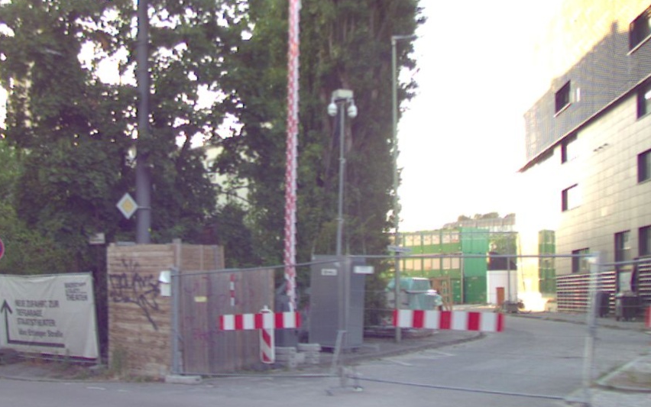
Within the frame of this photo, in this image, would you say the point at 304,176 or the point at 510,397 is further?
the point at 304,176

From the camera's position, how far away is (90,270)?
18060 mm

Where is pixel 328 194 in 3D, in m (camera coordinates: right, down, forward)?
(0.04, -0.29, 26.33)

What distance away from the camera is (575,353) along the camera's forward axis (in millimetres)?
19813

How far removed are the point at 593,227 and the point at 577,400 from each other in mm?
38899

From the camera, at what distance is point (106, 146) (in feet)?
54.6

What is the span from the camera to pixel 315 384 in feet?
43.8

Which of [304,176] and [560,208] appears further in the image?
[560,208]

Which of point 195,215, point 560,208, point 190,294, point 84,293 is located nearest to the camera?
point 190,294

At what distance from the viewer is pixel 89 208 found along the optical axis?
16744 millimetres

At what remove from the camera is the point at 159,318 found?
13828 millimetres

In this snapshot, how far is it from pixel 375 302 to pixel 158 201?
7823mm

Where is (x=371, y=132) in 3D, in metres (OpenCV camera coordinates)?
(1.45, -2.28, 26.83)

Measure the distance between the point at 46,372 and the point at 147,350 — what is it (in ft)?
9.33

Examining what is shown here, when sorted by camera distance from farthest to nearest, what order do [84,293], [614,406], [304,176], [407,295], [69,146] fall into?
[407,295] > [304,176] > [69,146] > [84,293] > [614,406]

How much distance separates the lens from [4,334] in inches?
640

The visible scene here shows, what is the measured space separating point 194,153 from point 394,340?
964cm

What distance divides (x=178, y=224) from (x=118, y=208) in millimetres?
1521

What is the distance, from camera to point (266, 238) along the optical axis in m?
20.7

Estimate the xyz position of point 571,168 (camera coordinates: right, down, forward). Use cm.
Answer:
(1483, -194, 5124)

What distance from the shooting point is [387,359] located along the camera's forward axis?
63.5 feet

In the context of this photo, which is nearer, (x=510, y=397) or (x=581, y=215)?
(x=510, y=397)

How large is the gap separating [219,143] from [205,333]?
6263 mm
